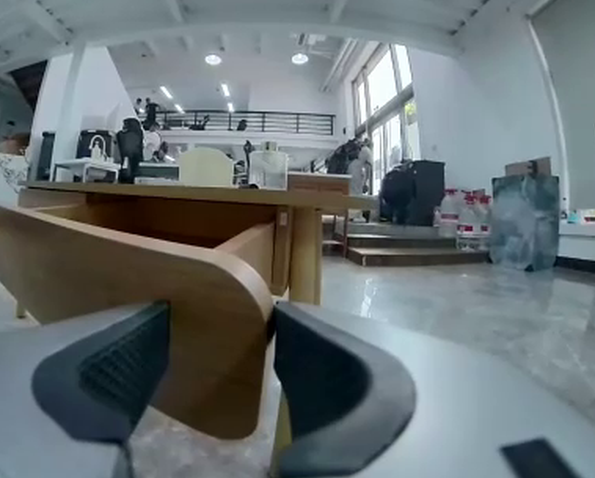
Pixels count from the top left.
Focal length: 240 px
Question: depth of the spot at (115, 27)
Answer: about 1730 millimetres

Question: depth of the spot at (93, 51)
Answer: about 1840 millimetres

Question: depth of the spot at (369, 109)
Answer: about 6209 millimetres

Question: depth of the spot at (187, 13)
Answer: about 1920 millimetres

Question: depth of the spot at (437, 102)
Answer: about 3490 millimetres

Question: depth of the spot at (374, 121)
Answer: about 6024 millimetres

